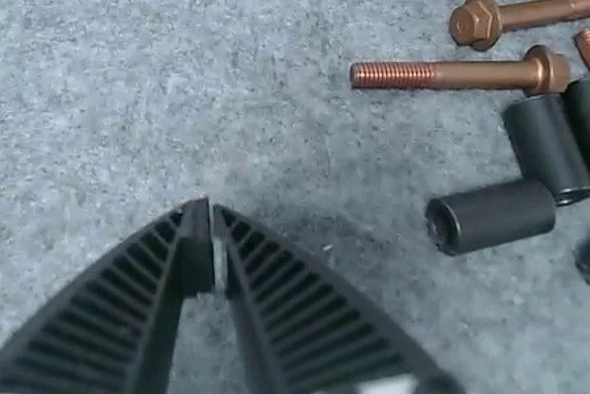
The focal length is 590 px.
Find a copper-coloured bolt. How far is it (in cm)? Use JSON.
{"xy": [543, 73], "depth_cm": 20.9}
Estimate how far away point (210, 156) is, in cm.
19.6
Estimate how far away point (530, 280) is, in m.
0.19
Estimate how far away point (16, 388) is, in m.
0.08
